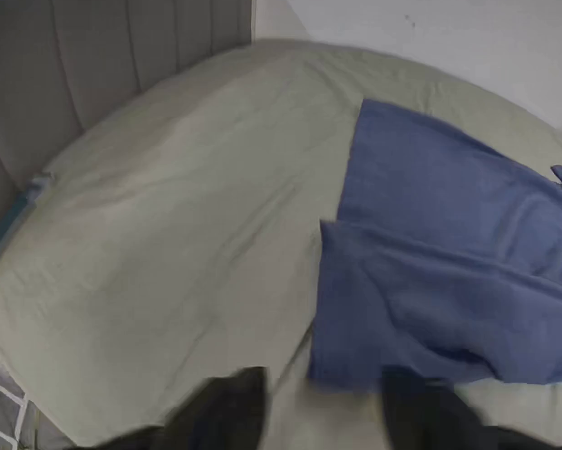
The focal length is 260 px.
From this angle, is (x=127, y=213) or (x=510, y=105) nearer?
(x=127, y=213)

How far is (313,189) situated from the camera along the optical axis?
0.771 feet

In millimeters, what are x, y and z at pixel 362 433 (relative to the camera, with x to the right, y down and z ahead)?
(42, 115, 106)

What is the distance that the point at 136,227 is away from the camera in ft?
0.690

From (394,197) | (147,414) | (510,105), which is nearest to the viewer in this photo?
(147,414)

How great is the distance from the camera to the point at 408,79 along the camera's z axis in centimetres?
53.6

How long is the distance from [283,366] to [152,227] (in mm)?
157

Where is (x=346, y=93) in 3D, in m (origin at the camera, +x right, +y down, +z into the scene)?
(0.106, -0.237, 0.413)

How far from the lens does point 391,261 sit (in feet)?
0.585

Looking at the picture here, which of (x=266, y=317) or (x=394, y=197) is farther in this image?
(x=394, y=197)

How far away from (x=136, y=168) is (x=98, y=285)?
0.486 feet

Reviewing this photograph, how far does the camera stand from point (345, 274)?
0.566ft

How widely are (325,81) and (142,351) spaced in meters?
0.505

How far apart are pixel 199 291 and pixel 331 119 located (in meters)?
0.281

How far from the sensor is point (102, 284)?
0.172 meters

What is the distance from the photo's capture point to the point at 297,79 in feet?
1.501

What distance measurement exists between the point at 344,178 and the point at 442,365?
0.186 m

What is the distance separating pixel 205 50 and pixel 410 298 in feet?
2.598

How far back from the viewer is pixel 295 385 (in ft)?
0.416

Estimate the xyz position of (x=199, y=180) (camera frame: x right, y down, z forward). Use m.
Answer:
(-0.081, -0.045, 0.247)

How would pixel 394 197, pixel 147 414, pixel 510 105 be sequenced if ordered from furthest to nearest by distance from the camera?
1. pixel 510 105
2. pixel 394 197
3. pixel 147 414

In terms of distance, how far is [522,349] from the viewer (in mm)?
122
